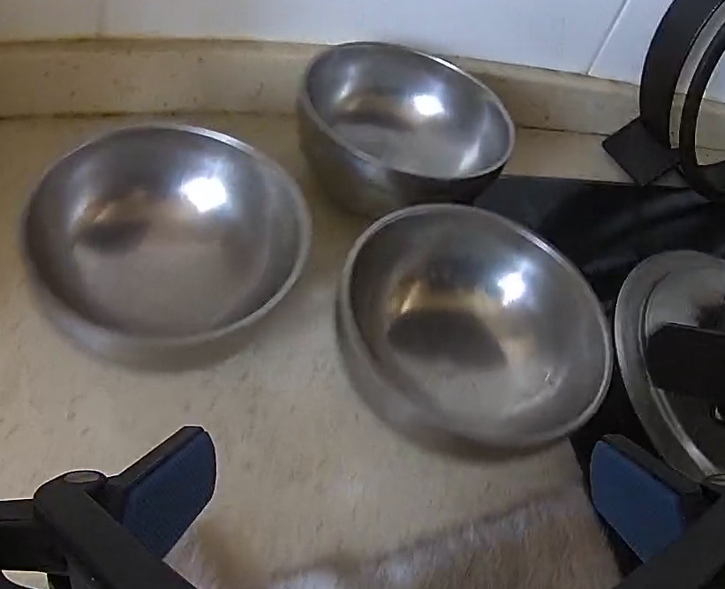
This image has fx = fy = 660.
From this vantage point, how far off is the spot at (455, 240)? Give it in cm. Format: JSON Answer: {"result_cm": 29.0}
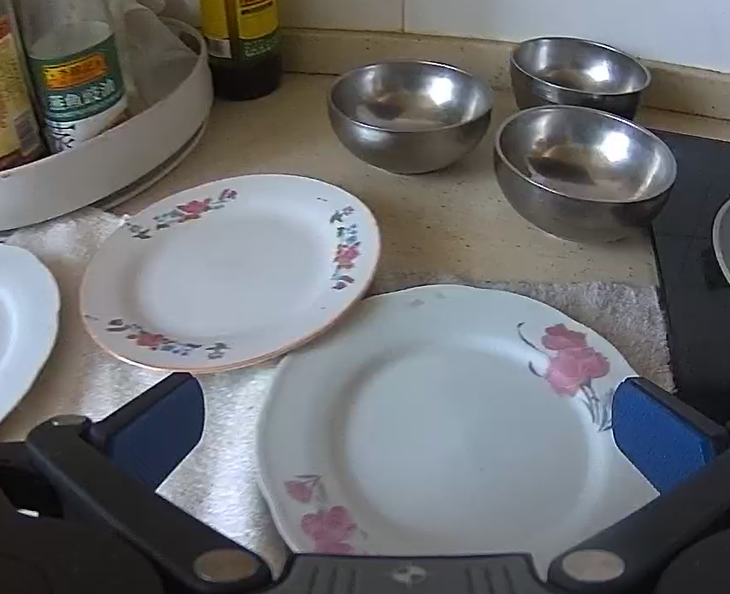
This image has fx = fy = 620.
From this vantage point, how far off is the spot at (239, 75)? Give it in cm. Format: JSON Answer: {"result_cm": 52.1}
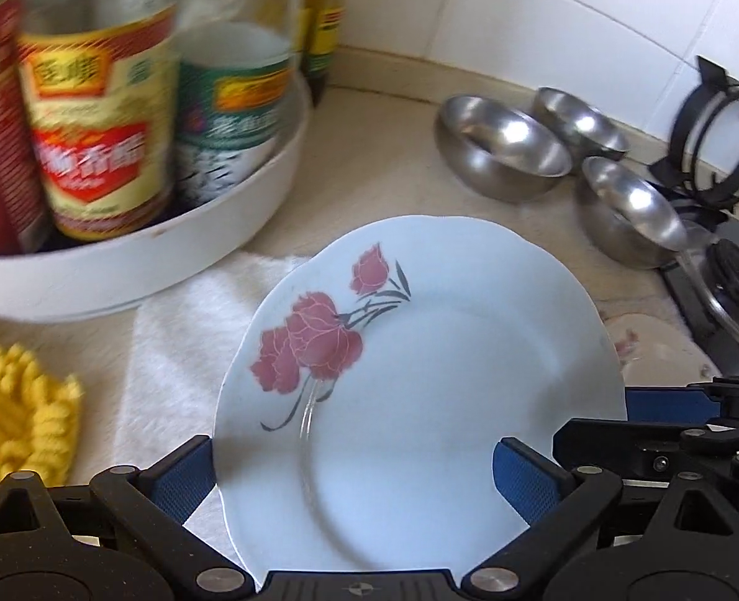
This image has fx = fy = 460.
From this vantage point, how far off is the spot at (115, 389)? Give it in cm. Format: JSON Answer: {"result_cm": 19.4}
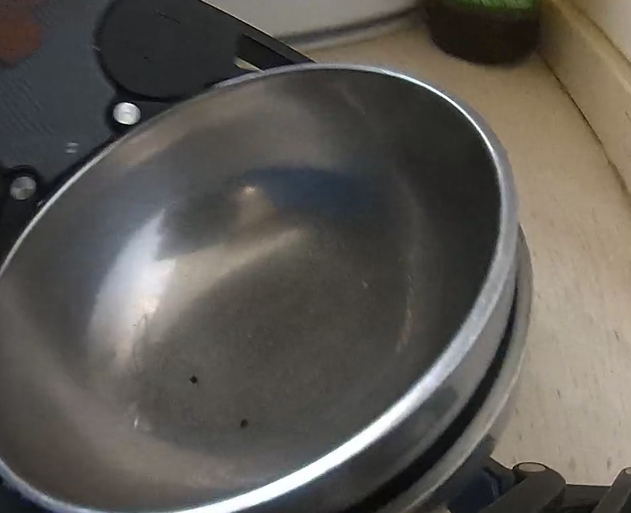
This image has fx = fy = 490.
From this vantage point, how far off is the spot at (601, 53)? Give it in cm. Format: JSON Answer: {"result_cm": 21.2}
